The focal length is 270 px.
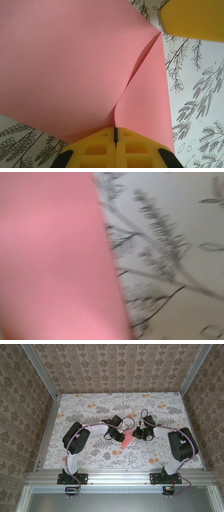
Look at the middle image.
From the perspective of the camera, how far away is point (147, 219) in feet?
0.287

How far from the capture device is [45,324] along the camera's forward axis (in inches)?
5.25

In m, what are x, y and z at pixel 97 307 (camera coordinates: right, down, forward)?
(-0.006, 0.021, 0.110)

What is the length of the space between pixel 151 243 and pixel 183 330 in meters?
0.030

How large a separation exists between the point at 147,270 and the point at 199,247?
0.062ft

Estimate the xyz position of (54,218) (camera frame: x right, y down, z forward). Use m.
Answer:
(-0.024, -0.015, 0.111)

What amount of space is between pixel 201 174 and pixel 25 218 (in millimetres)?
78

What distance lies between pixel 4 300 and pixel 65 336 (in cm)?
4.9

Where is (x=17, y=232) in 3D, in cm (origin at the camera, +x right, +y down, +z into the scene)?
(-4.6, -1.1, 12.8)

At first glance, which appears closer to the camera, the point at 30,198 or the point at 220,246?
the point at 220,246

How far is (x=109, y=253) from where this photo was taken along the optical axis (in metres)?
0.099

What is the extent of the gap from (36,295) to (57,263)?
0.085 feet

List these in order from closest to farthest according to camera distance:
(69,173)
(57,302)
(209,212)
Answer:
(209,212) → (69,173) → (57,302)

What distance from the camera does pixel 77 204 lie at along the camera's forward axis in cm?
10.2

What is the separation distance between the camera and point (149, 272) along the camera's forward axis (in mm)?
92

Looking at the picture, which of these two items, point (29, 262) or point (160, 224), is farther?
point (29, 262)

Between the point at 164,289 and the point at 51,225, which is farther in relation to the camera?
the point at 51,225

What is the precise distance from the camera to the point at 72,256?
0.110 m

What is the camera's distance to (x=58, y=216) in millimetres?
110

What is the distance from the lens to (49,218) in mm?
113

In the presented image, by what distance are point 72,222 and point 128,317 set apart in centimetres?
4.2

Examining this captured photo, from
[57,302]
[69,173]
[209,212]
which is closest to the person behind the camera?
[209,212]

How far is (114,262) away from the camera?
99 mm
